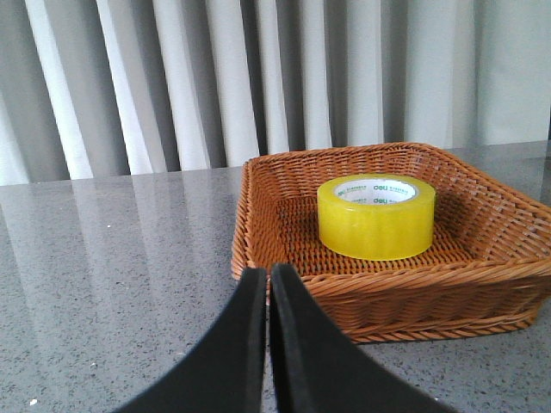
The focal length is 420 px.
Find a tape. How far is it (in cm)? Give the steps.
Position in the image: (375, 217)
Edge pixels: (318, 217), (433, 217)
Span in pixels = 433 - 318 = 115 px
Actual span ~ 10.6 cm
Depth = focal length * actual span / span in pixels = 420 * 10.6 / 115 = 38.7 cm
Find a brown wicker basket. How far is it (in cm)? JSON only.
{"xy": [480, 281], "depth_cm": 25.4}
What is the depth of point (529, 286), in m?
0.266
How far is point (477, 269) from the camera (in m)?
0.260
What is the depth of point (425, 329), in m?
0.295
